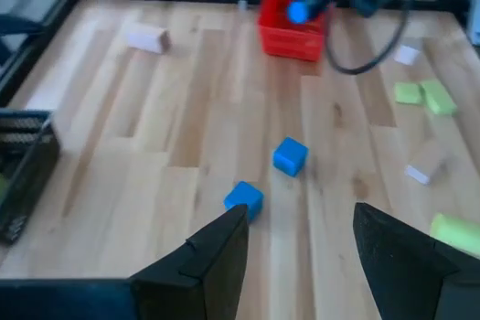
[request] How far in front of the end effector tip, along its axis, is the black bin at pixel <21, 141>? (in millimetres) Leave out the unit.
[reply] 250
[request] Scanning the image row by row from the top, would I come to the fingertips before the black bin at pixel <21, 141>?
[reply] no
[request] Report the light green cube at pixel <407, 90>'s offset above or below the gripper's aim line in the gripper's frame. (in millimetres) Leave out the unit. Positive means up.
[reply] 12
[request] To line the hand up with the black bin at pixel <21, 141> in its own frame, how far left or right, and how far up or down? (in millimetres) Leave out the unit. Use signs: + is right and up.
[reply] (-325, -37)
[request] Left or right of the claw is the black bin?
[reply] left
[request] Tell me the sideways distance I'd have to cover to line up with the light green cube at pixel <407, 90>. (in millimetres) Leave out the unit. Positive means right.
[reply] 182
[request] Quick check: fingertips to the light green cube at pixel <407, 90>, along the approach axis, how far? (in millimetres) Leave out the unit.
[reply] 358
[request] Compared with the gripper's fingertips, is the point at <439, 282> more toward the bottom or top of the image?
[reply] bottom
